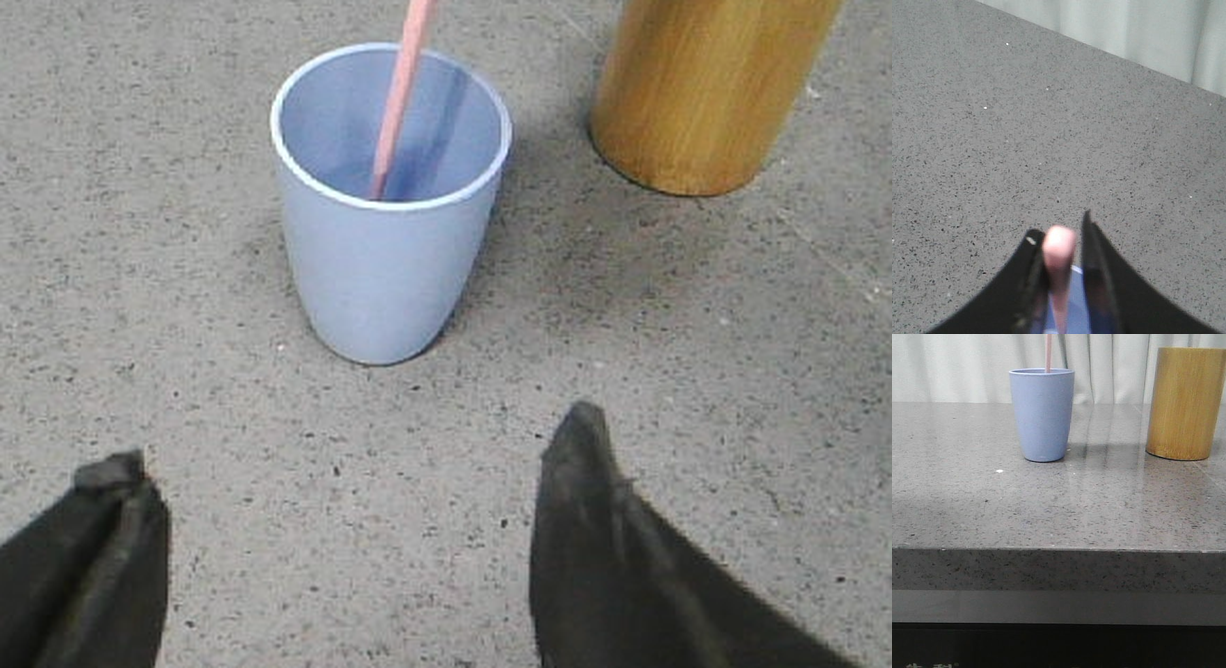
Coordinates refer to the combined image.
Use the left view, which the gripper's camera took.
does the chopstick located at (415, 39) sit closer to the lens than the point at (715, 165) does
yes
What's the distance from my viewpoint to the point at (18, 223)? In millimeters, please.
The point at (18, 223) sits 431 mm from the camera.
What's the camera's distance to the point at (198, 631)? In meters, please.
The z-distance from the camera to the point at (198, 631) is 0.337 m.
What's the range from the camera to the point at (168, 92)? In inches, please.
Along the camera's viewing axis, the point at (168, 92) is 19.2 in out.
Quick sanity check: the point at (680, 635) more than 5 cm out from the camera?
yes
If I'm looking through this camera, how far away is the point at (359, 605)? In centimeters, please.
The point at (359, 605) is at a depth of 34.8 cm.
